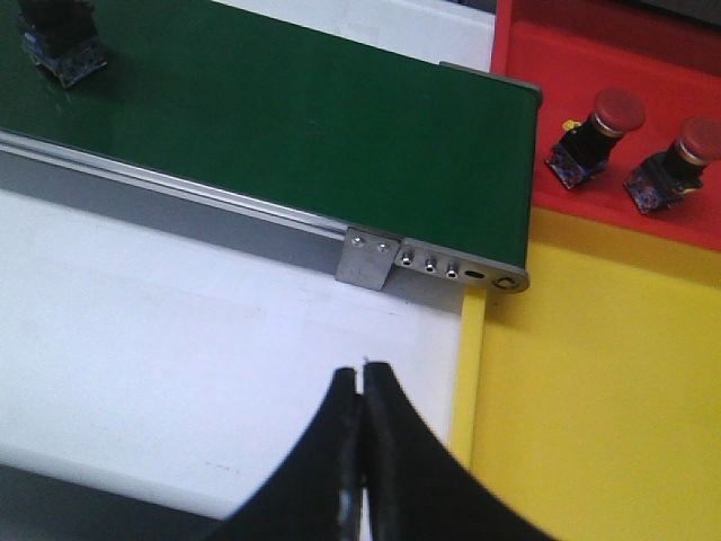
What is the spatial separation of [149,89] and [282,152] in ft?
0.306

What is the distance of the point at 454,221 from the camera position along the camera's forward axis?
33.7 centimetres

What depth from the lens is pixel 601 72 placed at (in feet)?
1.733

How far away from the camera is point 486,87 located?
395 millimetres

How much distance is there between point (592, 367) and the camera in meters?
0.378

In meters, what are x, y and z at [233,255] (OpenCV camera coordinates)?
(-0.085, -0.001, 0.382)

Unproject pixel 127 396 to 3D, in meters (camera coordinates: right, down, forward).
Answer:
(-0.134, 0.081, 0.328)

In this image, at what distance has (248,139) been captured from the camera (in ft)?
1.127

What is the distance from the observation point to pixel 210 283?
0.370m

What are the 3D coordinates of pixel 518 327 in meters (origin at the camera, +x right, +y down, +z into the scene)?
(0.112, 0.048, 0.385)

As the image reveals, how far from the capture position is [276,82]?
0.369 m

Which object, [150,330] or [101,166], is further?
[150,330]

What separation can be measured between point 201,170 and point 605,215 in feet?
0.927

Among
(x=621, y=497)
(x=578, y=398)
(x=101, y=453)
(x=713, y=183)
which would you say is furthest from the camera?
(x=713, y=183)

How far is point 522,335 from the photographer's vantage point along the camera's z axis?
15.06 inches

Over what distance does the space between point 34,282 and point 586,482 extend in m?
0.364

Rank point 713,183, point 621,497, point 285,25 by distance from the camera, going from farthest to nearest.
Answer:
point 713,183, point 285,25, point 621,497

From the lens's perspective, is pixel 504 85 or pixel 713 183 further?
pixel 713 183

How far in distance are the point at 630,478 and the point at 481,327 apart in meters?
0.129

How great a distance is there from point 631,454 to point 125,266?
1.137 ft

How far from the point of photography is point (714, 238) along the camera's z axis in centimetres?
40.7

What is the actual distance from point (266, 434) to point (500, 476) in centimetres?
14.3

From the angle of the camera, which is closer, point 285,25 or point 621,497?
point 621,497
